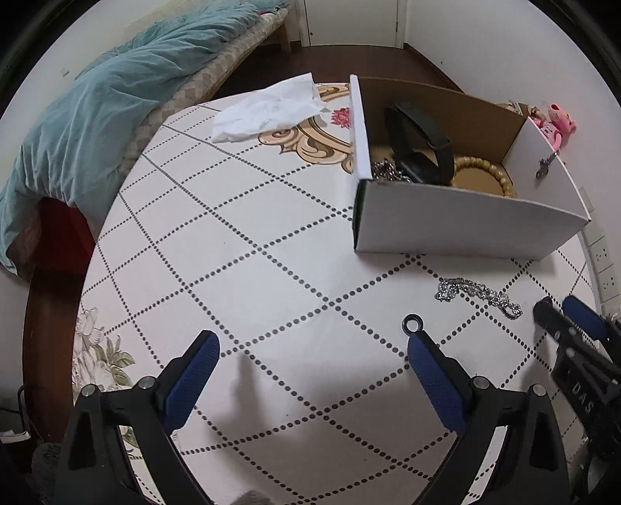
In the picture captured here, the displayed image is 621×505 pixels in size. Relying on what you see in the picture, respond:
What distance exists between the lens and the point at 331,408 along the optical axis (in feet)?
0.391

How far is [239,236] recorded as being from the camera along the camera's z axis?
170 mm

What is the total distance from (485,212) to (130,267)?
0.265 m

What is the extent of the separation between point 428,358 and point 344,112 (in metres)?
0.249

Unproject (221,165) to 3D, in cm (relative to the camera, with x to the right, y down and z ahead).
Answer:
(-8.8, -9.6, 20.5)

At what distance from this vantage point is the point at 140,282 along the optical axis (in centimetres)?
16.2

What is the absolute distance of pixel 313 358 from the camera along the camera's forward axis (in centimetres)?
13.2

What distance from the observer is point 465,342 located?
12.5 cm

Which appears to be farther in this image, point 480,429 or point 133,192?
point 133,192

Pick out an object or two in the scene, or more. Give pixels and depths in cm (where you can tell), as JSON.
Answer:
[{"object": "crumpled white tissue", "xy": [268, 111], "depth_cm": 22.5}, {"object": "silver chain", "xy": [477, 293]}, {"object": "white cardboard box", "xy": [458, 222], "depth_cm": 11.0}, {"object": "teal duvet", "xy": [89, 117]}, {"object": "black watch", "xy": [423, 144]}]

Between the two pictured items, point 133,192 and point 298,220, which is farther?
point 133,192

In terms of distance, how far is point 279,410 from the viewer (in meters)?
0.121

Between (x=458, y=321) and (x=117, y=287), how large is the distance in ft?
0.907

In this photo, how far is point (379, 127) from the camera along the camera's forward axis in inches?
6.96

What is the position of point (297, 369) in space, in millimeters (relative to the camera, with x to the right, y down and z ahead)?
(-9, 62, 130)

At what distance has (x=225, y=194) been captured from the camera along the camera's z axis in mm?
188

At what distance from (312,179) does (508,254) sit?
169mm

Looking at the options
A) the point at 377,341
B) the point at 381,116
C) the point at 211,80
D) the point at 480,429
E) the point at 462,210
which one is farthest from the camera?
the point at 211,80
